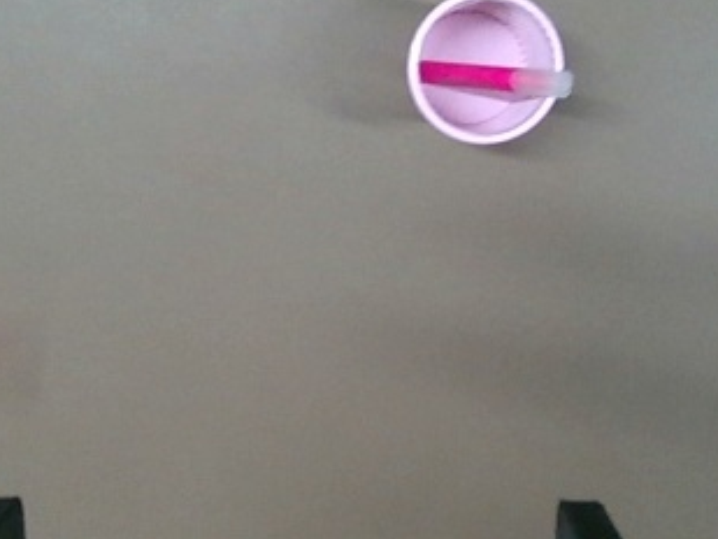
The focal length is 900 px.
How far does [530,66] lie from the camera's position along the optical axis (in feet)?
1.938

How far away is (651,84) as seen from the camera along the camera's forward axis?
61.9cm

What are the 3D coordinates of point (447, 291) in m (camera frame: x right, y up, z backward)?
(0.063, -0.015, -0.650)

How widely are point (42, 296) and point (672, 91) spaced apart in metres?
0.470

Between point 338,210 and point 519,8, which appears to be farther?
point 338,210

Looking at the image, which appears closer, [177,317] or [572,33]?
[572,33]

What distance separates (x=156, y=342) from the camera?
65.8 centimetres

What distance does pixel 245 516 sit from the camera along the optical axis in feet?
2.249

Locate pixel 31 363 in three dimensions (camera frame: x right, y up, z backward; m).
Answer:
(-0.240, -0.069, -0.661)

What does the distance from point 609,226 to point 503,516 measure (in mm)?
231

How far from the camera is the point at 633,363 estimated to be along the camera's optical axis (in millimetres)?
661

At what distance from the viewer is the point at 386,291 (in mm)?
650

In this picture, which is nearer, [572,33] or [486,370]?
[572,33]

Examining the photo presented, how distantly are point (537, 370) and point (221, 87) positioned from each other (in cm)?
30.4

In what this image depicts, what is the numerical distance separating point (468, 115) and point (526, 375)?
194 mm

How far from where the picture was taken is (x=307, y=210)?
2.092 feet

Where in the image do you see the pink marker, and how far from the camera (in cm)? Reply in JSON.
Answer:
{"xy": [486, 80], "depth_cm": 55.2}

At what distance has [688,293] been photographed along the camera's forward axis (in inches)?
25.60
